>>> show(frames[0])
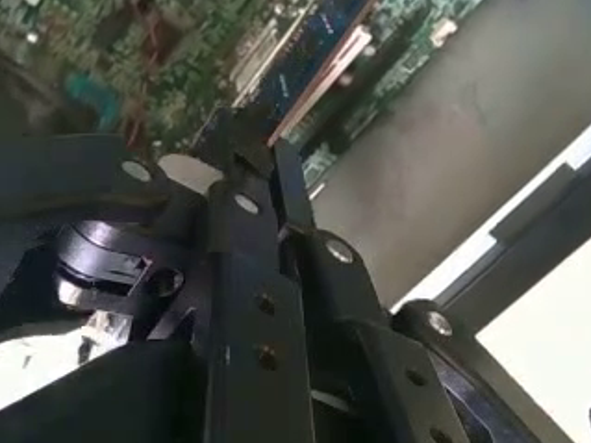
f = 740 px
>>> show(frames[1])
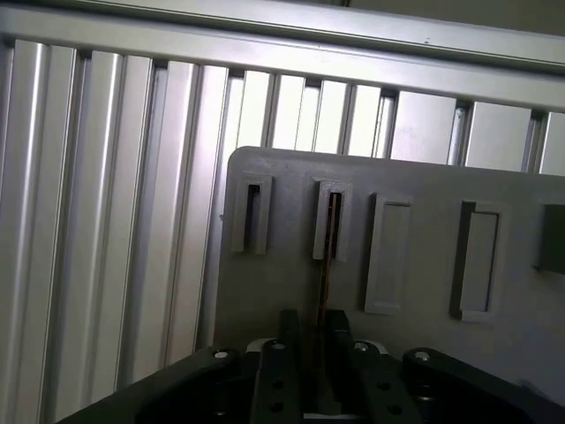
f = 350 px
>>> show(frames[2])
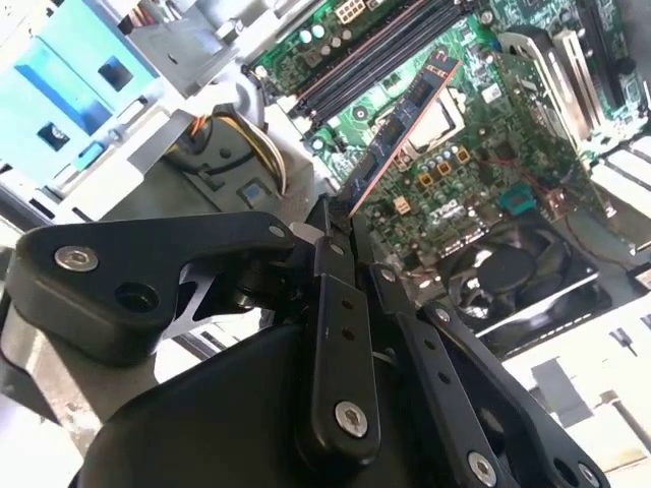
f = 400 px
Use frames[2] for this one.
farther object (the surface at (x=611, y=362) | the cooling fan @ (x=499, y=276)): the surface at (x=611, y=362)
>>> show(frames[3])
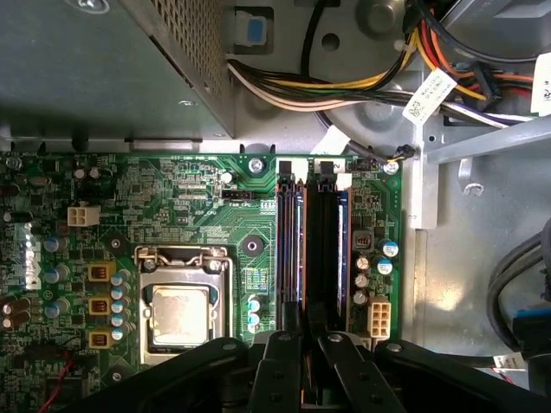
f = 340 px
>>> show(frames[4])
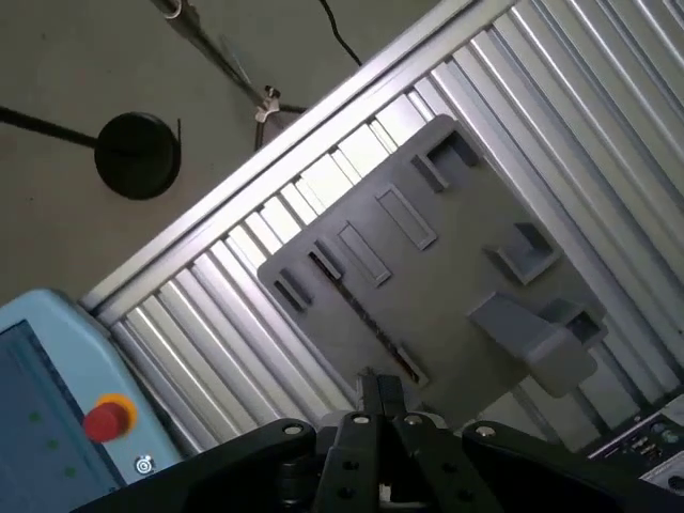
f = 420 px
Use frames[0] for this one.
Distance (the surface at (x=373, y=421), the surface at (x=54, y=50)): 0.300 m
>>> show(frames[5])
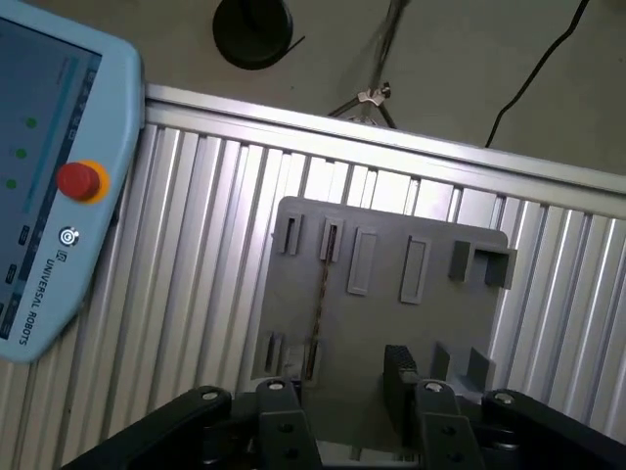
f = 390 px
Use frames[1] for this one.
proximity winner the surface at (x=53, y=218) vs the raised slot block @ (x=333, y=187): the raised slot block @ (x=333, y=187)
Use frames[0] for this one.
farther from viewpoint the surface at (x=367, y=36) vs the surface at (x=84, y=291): the surface at (x=367, y=36)
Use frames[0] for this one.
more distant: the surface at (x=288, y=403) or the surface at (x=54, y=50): the surface at (x=54, y=50)
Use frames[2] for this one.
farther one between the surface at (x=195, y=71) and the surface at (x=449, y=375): the surface at (x=195, y=71)
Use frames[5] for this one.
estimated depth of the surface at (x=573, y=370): 0.350 m
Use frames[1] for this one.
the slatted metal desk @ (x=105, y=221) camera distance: 0.182 m
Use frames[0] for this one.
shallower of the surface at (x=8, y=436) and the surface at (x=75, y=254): the surface at (x=8, y=436)
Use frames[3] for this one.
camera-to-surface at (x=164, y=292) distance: 0.182 m
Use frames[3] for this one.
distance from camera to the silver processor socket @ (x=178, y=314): 0.182 m
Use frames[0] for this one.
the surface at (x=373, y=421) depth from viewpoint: 0.087 m
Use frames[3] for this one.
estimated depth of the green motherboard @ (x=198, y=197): 0.185 m
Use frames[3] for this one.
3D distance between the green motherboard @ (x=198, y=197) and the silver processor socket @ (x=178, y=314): 0.064 m
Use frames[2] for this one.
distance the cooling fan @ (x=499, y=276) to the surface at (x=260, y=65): 0.241 m
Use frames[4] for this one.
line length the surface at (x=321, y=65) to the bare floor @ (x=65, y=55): 0.715 m
